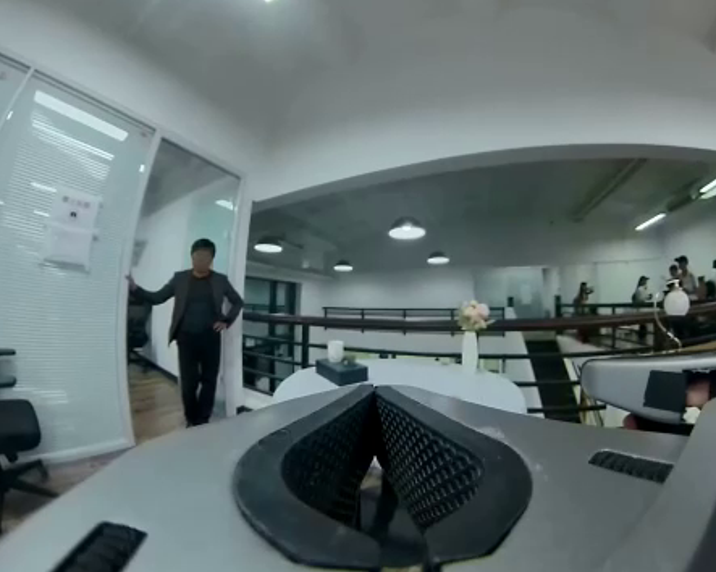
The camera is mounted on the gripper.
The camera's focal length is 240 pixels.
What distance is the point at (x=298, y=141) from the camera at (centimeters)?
It's 224.1 centimeters away.
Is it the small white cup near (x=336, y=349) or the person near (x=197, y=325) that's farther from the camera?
The person sits farther back.
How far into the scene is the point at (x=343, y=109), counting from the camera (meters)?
The camera is 2.024 meters from the point at (x=343, y=109).
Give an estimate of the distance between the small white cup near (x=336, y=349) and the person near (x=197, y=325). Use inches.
Straight line: 48.2 inches.
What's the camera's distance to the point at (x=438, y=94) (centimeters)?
I'd estimate 160.0 centimeters.
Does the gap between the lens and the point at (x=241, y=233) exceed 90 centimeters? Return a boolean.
true
